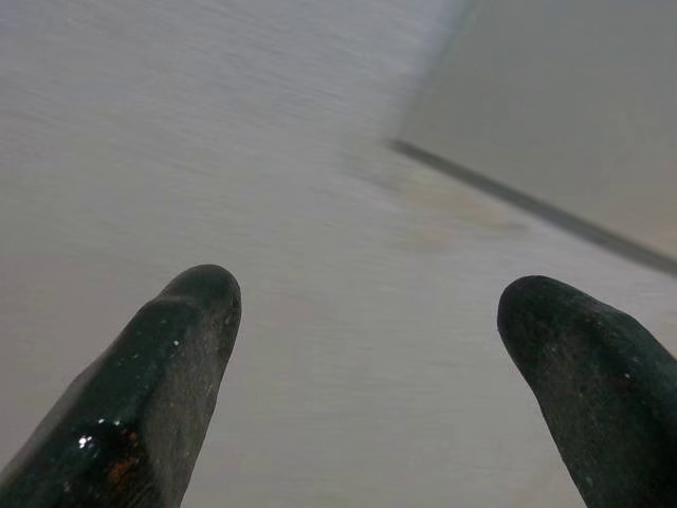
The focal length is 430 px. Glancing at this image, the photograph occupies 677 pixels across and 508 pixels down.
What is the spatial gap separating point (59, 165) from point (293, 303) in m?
0.138

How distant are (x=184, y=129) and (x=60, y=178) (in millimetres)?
66

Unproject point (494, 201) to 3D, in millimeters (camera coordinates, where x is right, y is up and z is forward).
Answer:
(81, 27, 229)

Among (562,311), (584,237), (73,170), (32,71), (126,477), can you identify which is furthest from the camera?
(584,237)

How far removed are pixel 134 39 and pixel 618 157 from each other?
0.767 ft

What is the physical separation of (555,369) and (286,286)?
0.185 metres

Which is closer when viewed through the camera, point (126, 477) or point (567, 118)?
point (126, 477)

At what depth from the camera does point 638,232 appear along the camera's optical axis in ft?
0.815

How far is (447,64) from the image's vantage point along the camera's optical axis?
0.189m

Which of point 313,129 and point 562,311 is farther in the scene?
point 313,129

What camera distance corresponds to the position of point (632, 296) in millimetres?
278

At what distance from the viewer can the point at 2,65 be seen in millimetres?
177

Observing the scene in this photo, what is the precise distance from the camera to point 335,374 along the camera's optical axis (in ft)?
0.965

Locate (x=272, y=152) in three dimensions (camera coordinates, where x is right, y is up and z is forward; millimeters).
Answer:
(-34, 48, 207)

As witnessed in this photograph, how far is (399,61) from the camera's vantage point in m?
0.188

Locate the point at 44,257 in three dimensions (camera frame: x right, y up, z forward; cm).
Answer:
(-15.9, -0.2, 22.7)

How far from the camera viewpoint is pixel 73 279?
236mm

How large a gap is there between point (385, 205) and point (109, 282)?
0.520 feet

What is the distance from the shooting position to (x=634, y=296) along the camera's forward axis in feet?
0.913

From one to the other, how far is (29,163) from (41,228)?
0.035 metres

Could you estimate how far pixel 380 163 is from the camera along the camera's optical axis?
0.213 m

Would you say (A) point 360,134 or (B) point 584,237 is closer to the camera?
(A) point 360,134

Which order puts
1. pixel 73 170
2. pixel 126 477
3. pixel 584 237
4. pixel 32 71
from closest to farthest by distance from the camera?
1. pixel 126 477
2. pixel 32 71
3. pixel 73 170
4. pixel 584 237
